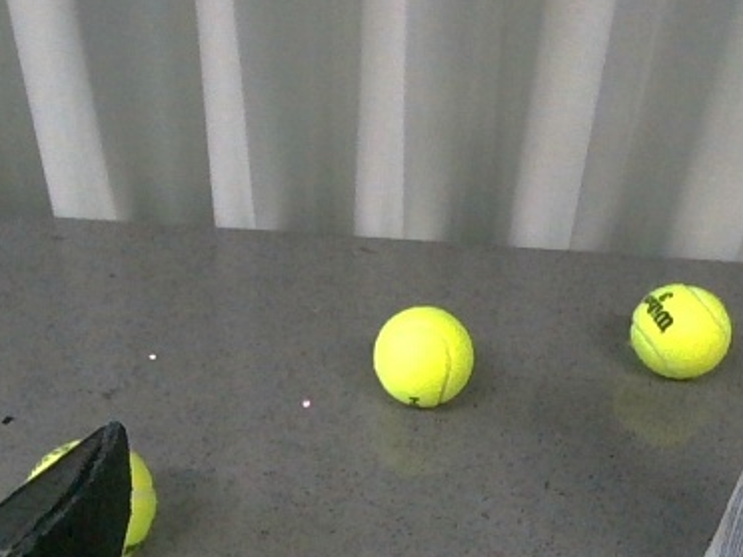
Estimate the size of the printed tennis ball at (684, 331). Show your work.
Real size: about 6.7 cm
Edge pixels: (632, 331), (730, 331)
Size in the image = 730 - 632 = 98 px
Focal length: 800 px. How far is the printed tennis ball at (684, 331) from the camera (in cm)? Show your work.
Depth = focal length * real size / size in the image = 800 * 6.7 / 98 = 54.7 cm
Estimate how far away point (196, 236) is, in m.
0.74
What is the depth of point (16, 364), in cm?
56.9
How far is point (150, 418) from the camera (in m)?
0.52
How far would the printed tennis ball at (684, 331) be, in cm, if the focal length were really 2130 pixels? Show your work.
Depth = focal length * real size / size in the image = 2130 * 6.7 / 98 = 145.6 cm
